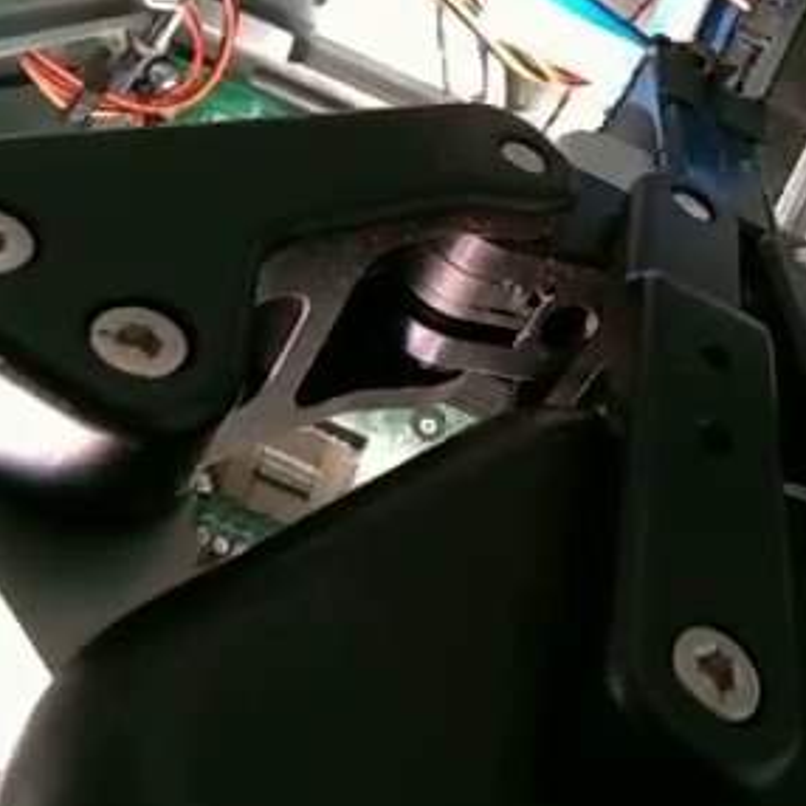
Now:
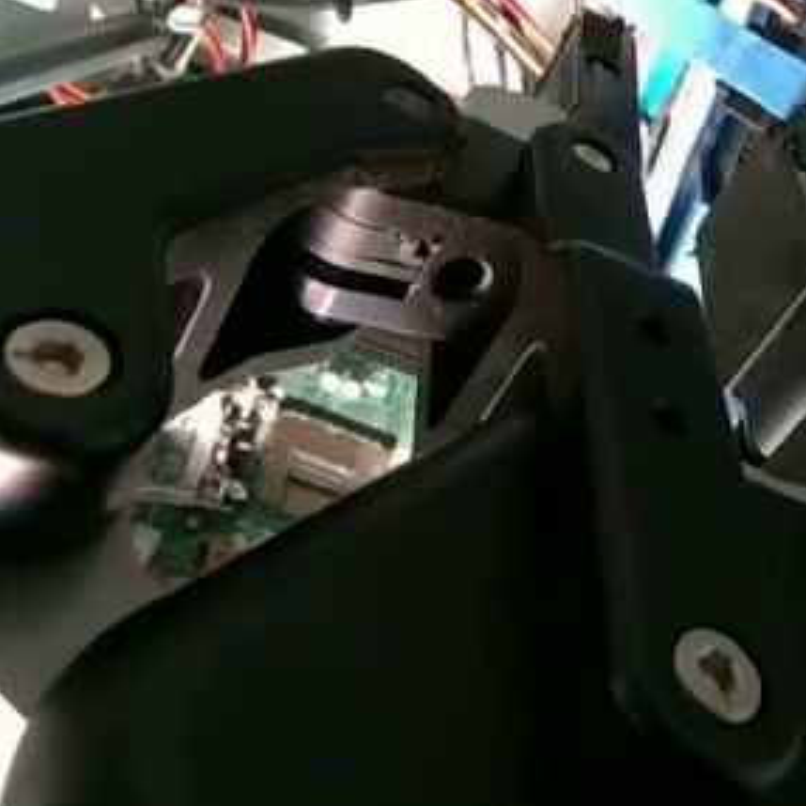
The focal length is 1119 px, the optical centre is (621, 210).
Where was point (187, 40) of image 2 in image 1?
[167, 18]
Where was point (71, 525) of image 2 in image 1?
on the gripper
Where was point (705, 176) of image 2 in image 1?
hidden
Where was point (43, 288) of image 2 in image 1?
on the gripper
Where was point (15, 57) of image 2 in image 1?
out of view
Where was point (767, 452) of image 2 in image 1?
hidden
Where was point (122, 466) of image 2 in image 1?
on the gripper
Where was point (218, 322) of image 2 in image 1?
on the gripper
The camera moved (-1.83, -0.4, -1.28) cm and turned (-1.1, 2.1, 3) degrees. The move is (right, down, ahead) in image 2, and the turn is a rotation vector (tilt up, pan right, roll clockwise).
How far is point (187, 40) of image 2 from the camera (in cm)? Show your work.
In image 1: (167, 18)
Lens distortion: small
With the camera's turn undone = (167, 18) rotated by (1.1, -2.1, -3) degrees = (107, 18)
Shift in x = 107 − 187 = -80 px
Pixels from centre = 107 − 621 = -514 px
Depth = (focal length × move right − pixels from centre × move ahead) ÷ shift = (1119 × (-1.83) − (-514) × (-1.28)) ÷ (-80) = (-2047.77 − 657.92) ÷ (-80) = -2705.69 ÷ (-80) = 33.8 cm
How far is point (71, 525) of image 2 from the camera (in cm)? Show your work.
In image 1: it moves with the camera, so can't triangulate
Estimated depth ≈ 6.7 cm
